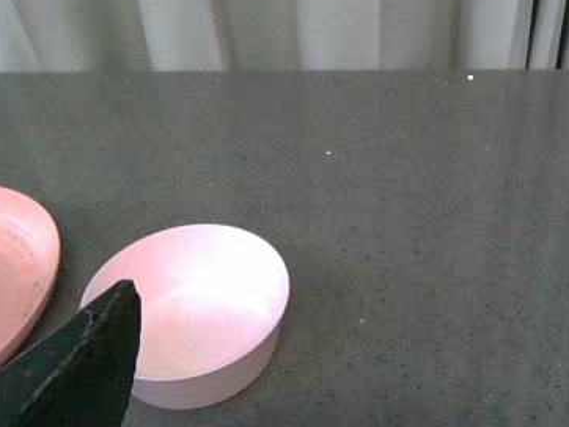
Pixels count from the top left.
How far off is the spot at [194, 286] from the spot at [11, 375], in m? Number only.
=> 0.356
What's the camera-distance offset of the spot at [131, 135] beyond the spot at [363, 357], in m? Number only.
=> 0.230
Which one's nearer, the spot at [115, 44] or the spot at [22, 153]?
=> spot at [22, 153]
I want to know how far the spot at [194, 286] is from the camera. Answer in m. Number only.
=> 0.435
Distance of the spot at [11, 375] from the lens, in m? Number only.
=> 0.081
